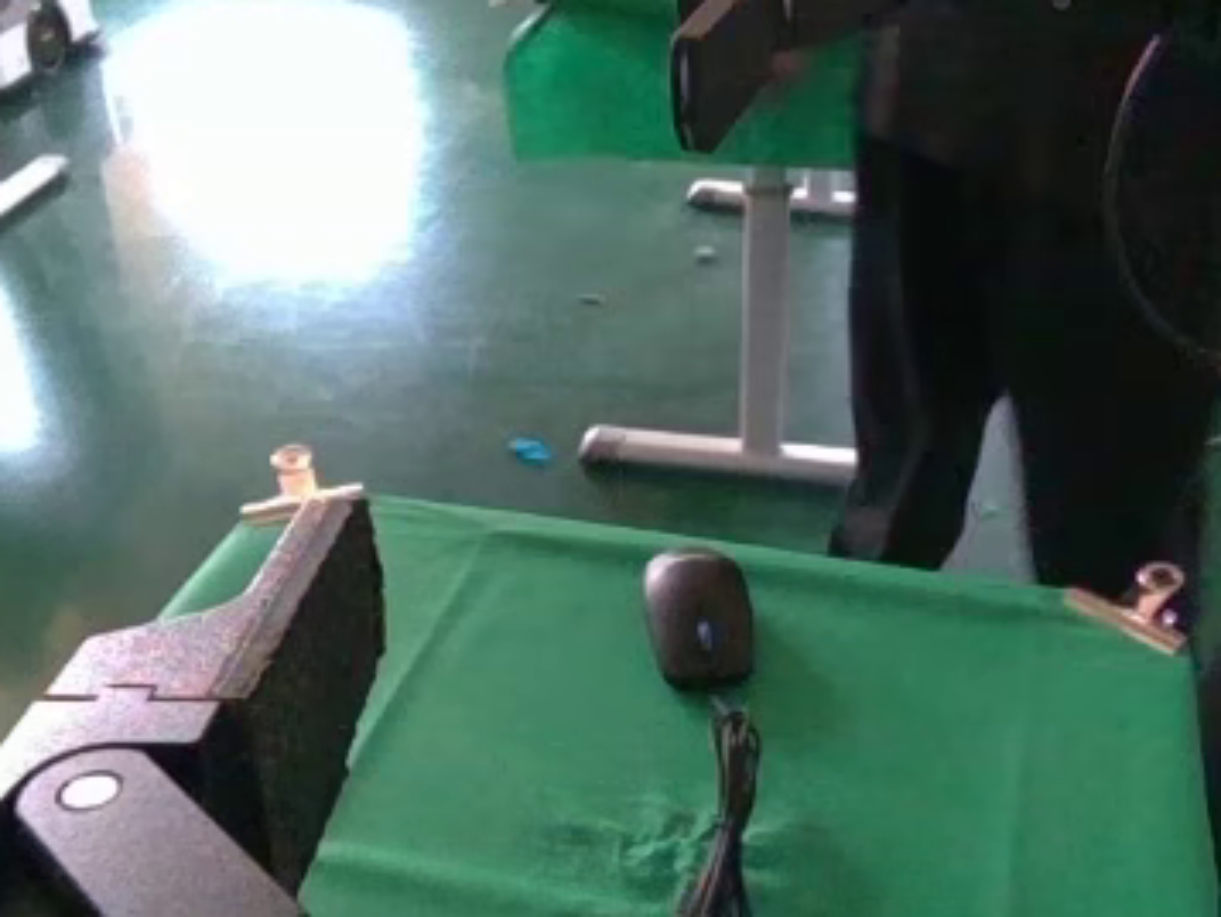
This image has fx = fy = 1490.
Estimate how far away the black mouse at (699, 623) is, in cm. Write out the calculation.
Physical span: about 8.2 cm
Edges: (692, 548), (705, 688)
Span in the image = sqrt((705 - 692)^2 + (688 - 548)^2) = 141 px
Distance = focal length * physical span / span in the image = 1490 * 8.2 / 141 = 86.7 cm
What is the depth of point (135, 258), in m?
2.737
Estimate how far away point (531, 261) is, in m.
2.817
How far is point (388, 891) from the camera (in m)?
0.687
